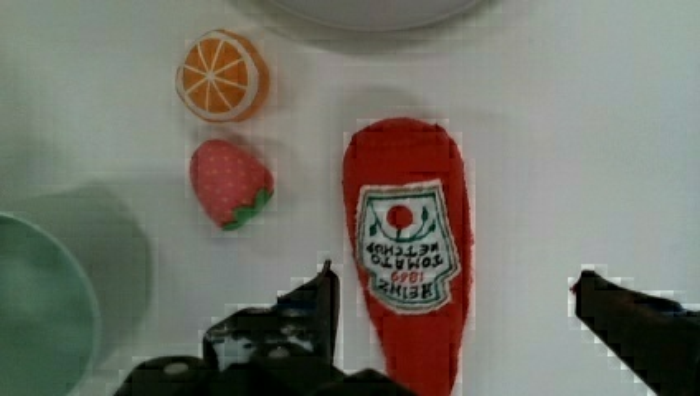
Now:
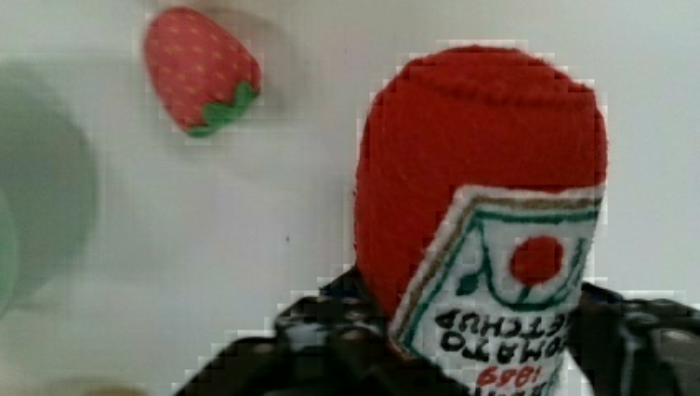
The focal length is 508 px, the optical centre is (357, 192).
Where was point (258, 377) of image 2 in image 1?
on the gripper
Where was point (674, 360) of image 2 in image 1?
on the gripper
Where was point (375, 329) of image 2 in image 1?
on the gripper
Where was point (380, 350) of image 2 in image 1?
on the gripper
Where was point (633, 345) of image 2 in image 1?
on the gripper
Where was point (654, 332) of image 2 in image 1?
on the gripper
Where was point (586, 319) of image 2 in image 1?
on the gripper
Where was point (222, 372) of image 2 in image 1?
on the gripper
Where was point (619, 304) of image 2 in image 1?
on the gripper
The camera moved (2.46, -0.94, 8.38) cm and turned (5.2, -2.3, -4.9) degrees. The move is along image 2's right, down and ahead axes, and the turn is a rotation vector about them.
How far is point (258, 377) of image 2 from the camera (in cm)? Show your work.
Match in image 1: it moves with the camera, so can't triangulate
Depth by eye ≈ 9.4 cm
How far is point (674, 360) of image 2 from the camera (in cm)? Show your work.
Match in image 1: it moves with the camera, so can't triangulate
Depth by eye ≈ 10.0 cm
